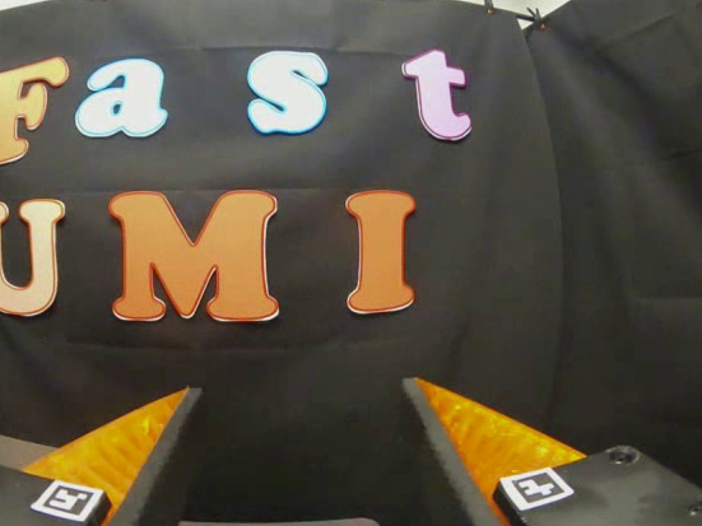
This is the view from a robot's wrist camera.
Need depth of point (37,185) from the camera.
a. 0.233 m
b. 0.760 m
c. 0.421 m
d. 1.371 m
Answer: b
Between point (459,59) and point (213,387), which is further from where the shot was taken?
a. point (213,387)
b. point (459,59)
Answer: b
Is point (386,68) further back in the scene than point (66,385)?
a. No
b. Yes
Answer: b
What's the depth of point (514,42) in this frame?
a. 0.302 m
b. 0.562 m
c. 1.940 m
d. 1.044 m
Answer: d
